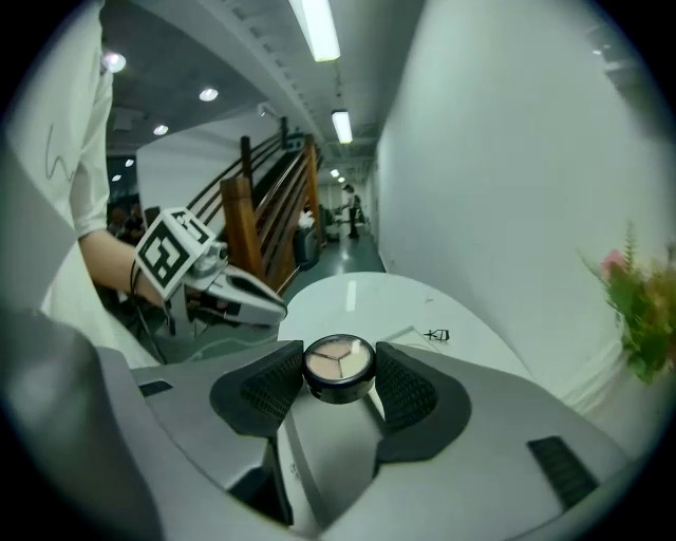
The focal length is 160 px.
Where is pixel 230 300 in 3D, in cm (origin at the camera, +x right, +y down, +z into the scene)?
(-12.3, 3.9, 15.9)

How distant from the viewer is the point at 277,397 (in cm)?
6.8

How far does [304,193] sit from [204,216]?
1599 mm

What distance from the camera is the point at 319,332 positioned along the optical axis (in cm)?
39.4

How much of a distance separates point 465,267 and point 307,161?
293.5 cm

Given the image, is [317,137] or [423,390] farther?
[317,137]

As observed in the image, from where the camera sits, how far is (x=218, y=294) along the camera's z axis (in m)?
0.152

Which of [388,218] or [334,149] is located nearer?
[388,218]

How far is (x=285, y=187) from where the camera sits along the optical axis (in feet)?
5.985

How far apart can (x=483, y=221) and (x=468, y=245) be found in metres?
0.110

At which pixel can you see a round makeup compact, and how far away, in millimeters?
[338, 366], 88 millimeters

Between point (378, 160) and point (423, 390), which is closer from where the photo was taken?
point (423, 390)

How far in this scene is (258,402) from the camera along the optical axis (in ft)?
0.181

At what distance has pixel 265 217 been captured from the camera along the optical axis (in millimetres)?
1539

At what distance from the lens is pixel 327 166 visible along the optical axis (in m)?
3.809

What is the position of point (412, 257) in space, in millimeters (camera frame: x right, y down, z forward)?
(561, -70, 1158)

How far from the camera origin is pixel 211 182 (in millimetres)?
1695

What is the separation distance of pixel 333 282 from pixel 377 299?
0.659ft
